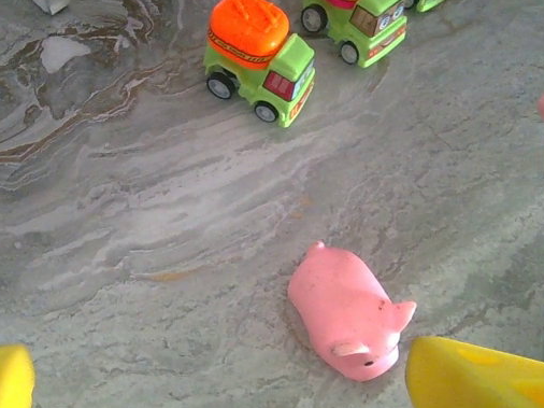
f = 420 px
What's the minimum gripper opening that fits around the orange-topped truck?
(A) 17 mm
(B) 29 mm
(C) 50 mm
C
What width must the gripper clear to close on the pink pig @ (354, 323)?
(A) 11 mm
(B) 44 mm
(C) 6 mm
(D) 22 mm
B
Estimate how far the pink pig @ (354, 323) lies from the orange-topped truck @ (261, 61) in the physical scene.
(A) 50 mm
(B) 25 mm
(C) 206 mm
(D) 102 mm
D
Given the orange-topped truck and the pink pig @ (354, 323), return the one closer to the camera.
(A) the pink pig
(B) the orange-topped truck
A
